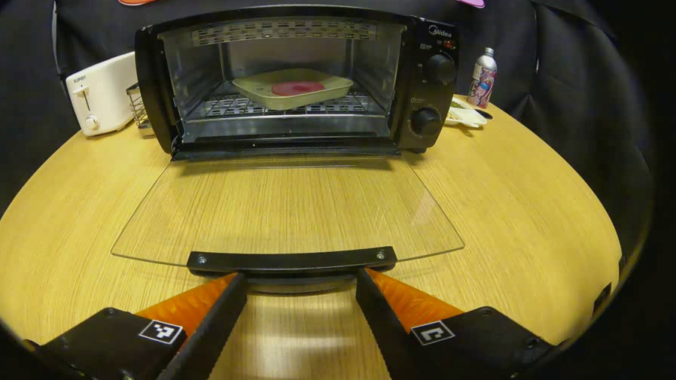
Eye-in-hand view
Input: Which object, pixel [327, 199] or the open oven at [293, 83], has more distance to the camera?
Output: The open oven at [293, 83]
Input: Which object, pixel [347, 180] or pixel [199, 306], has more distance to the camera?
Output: Pixel [347, 180]
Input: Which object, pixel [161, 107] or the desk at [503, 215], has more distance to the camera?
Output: The desk at [503, 215]
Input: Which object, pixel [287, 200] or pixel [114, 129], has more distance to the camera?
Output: Pixel [114, 129]
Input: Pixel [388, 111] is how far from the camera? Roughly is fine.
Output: ~26 cm
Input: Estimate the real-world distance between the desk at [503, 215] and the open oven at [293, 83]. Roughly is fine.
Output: ~34 cm
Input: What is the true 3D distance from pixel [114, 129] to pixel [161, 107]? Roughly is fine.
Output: ~24 cm
